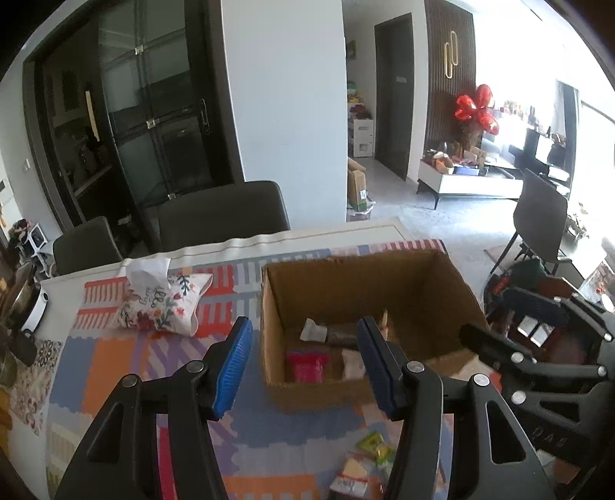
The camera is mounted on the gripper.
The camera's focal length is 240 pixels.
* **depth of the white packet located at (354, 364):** 30.3 centimeters
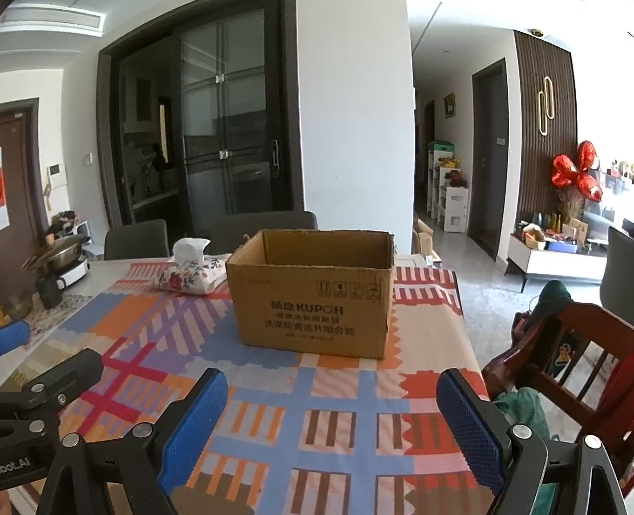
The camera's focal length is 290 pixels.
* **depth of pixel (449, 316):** 48.8 centimeters
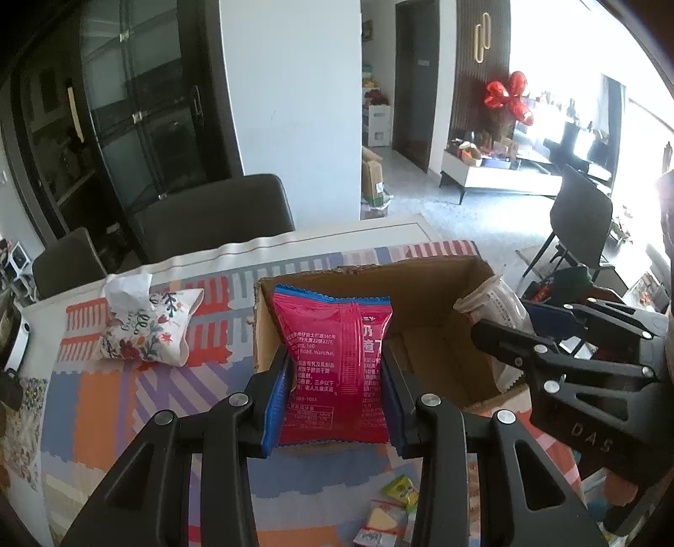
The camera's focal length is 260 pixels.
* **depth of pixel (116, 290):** 29.7 centimeters
